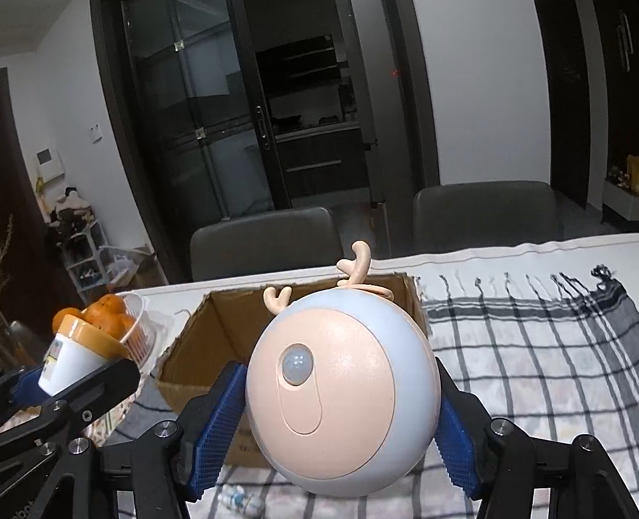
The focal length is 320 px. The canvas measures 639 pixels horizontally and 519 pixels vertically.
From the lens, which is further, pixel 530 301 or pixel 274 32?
pixel 274 32

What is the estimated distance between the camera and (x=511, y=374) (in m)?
0.33

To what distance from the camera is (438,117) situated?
3.981ft

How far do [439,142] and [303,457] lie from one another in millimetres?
1416

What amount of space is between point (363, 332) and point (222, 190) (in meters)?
1.67

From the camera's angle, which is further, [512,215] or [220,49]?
[220,49]

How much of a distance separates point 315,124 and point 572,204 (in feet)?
9.18

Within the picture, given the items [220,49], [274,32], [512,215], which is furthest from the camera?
[274,32]

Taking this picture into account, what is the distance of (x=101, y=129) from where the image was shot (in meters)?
1.36

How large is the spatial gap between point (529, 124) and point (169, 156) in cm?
180.6

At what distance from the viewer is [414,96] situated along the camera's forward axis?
3.890 ft

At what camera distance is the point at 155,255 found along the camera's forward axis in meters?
1.72

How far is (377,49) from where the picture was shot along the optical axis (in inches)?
51.19

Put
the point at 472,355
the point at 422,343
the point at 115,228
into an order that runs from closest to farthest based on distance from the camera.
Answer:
the point at 422,343 < the point at 472,355 < the point at 115,228

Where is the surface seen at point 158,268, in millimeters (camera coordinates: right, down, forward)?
(-960, 40, 1741)

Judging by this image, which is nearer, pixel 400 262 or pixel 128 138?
pixel 400 262

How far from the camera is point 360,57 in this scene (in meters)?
1.33

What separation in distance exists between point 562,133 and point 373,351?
3436 mm

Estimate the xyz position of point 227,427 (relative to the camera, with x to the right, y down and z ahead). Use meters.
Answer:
(-0.030, 0.053, 0.089)

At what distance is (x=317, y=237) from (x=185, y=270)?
145.5 centimetres

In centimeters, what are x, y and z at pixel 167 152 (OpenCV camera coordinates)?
(-82.1, -58.8, 154.0)

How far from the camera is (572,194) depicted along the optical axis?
2352 mm

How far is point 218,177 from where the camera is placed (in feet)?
5.20
